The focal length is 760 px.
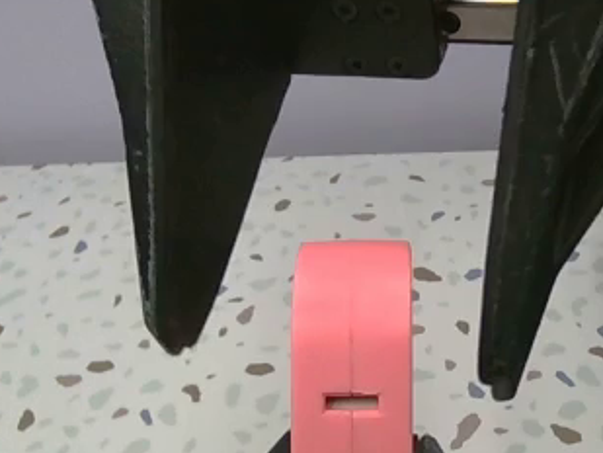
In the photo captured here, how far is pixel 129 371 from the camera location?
548 mm

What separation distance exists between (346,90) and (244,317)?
0.281 m

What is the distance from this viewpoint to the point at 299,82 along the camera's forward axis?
761mm

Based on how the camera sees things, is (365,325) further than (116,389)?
No

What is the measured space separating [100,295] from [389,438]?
55.9 cm

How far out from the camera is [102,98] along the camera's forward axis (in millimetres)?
828

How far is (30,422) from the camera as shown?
1.719ft

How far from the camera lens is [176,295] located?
0.458 ft

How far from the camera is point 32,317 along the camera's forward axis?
62.3cm

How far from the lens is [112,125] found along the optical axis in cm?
84.3

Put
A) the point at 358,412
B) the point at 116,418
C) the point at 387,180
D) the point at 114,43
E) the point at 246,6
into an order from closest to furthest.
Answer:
the point at 358,412 → the point at 114,43 → the point at 246,6 → the point at 116,418 → the point at 387,180

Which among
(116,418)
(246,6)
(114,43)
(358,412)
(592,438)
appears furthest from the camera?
(116,418)

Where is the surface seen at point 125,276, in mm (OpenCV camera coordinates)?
(-142, 42, 649)

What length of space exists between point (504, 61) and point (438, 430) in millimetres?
393

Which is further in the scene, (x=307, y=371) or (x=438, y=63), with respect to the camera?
(x=438, y=63)

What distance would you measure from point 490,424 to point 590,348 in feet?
0.308

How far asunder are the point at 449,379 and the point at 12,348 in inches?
13.01

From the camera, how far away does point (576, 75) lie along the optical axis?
0.366 ft

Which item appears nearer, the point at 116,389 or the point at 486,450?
the point at 486,450

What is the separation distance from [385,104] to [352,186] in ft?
0.341

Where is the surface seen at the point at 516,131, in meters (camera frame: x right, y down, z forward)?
(0.033, -0.014, 0.115)

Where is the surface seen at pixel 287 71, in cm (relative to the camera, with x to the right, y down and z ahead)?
(-0.3, -3.5, 18.2)

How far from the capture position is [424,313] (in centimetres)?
54.1
